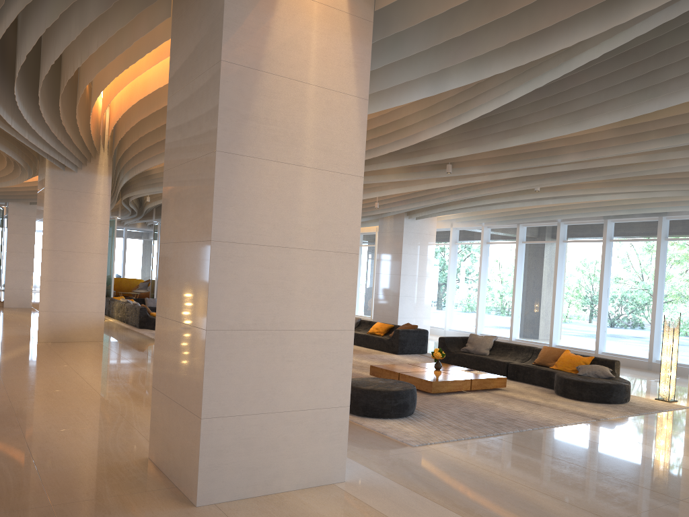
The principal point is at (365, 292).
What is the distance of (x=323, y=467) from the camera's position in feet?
15.7

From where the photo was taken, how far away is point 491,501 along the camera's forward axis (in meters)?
4.67

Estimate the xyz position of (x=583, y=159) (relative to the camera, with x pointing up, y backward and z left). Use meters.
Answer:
(1.85, -8.25, -3.02)

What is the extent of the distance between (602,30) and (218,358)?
3548 mm

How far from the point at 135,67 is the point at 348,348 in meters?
4.99

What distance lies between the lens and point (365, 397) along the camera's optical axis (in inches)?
281

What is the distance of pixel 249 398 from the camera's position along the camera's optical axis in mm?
4388

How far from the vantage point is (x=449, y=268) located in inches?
755

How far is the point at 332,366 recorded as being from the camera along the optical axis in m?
4.78

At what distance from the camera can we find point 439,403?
8.30 meters

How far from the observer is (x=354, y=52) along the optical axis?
4741 millimetres

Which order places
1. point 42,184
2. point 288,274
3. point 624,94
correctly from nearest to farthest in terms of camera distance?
point 288,274 → point 624,94 → point 42,184

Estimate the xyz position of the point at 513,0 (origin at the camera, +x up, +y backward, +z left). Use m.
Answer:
(2.11, -4.31, -1.07)

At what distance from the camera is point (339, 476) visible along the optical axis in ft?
16.0

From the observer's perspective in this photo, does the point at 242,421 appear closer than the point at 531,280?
Yes

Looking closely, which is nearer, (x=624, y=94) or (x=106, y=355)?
(x=624, y=94)

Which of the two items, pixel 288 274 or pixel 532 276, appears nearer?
pixel 288 274

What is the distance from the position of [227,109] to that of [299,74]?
0.67 meters

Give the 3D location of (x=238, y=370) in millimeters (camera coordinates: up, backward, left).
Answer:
(-562, -4325, 918)

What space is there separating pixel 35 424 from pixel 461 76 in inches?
213

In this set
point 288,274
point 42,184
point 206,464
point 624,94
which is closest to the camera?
point 206,464

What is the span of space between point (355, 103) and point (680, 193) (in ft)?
26.8

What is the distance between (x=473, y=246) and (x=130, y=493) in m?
15.4
